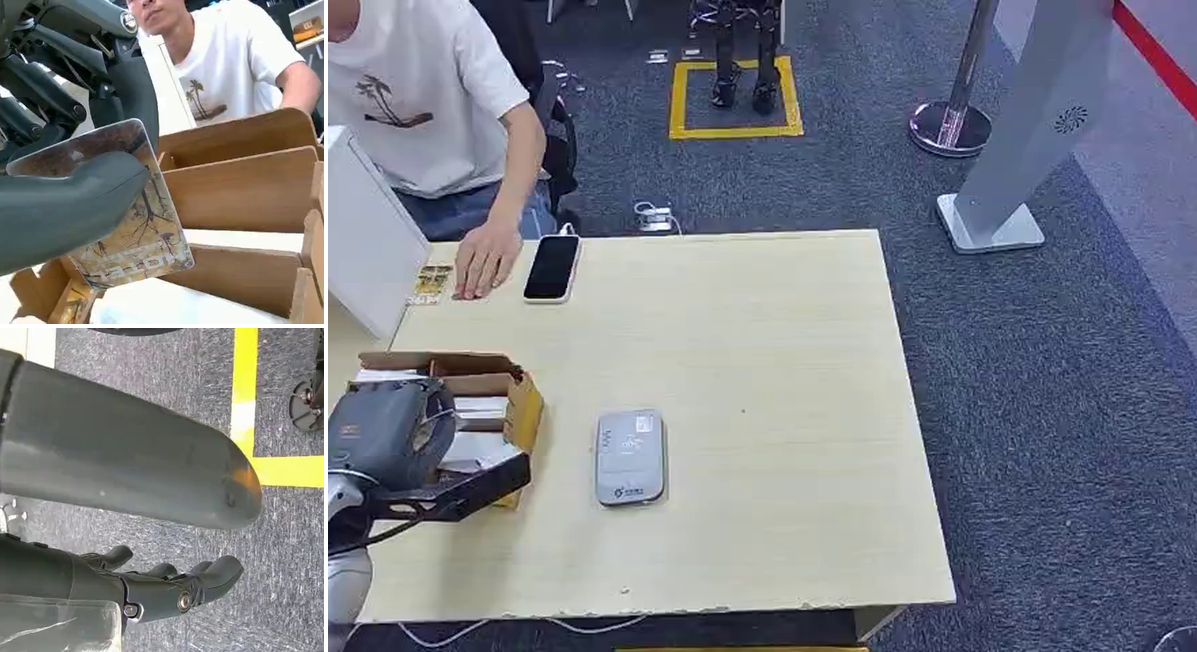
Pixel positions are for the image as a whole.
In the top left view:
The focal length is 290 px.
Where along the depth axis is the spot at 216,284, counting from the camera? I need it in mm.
Close to 151mm.
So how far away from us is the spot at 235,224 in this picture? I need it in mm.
Estimated at 193mm.
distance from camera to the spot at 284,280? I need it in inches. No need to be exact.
Its depth is about 5in.
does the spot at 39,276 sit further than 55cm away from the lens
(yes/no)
No.
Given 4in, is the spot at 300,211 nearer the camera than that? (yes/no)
No.
